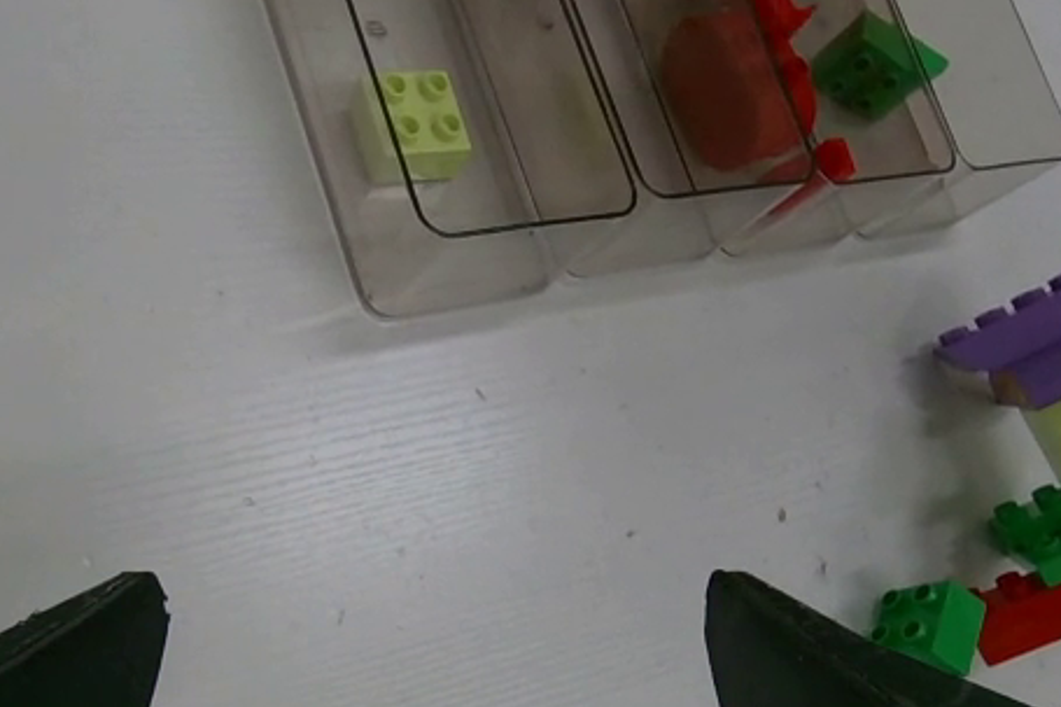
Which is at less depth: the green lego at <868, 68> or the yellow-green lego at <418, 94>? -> In this photo, of the green lego at <868, 68> and the yellow-green lego at <418, 94>, the one closer to the camera is the yellow-green lego.
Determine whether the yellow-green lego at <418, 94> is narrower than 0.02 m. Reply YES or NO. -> NO
